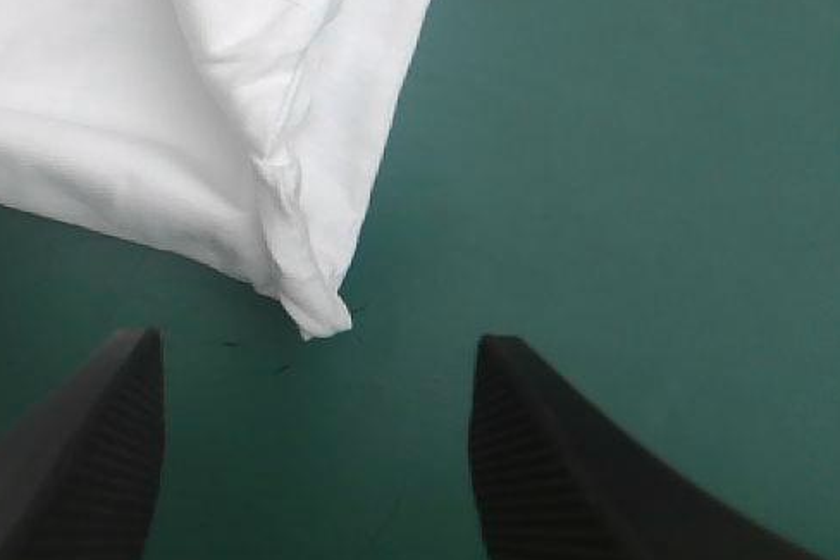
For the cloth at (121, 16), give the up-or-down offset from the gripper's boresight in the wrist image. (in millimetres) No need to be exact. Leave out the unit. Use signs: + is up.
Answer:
22
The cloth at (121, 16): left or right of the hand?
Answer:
left
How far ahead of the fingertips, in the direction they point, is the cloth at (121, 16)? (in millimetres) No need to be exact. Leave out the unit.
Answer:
176
